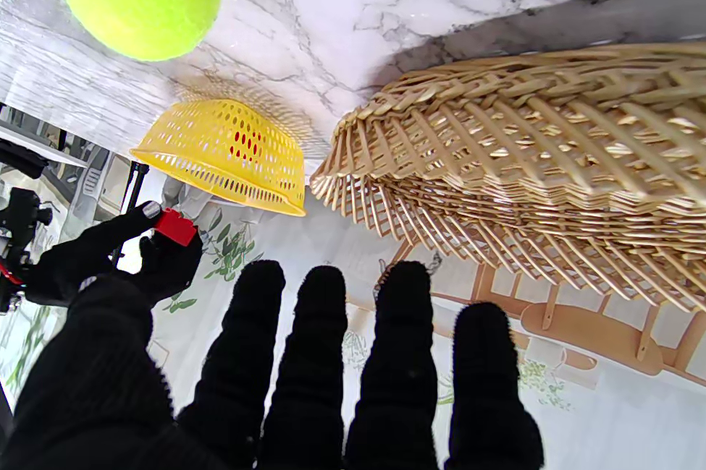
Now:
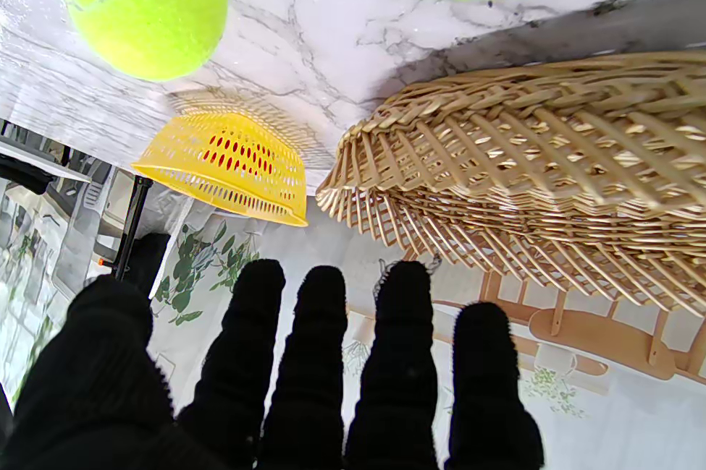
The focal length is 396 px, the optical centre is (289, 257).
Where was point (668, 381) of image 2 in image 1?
[656, 377]
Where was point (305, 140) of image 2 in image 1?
[302, 128]
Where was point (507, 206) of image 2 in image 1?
[502, 198]
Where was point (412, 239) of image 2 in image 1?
[406, 230]
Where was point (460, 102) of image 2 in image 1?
[455, 90]
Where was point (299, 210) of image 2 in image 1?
[297, 200]
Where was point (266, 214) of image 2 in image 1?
[263, 203]
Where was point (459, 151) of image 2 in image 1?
[452, 139]
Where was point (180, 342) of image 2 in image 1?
[175, 330]
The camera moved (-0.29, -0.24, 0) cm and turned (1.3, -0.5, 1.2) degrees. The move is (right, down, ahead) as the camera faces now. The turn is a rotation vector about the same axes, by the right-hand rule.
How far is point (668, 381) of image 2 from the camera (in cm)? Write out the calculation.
Match in image 1: (656, 377)
Lens distortion: too large to triangulate
Depth by eye ≈ 51.9 cm
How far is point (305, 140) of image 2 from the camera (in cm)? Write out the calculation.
Match in image 1: (302, 128)
Lens distortion: small
Corrected for the turn = (302, 128) rotated by (-1.3, 0.5, -1.2) degrees = (303, 138)
Disparity in x = 303 − 305 = -2 px, too small to triangulate
Depth by eye ≈ 37.6 cm
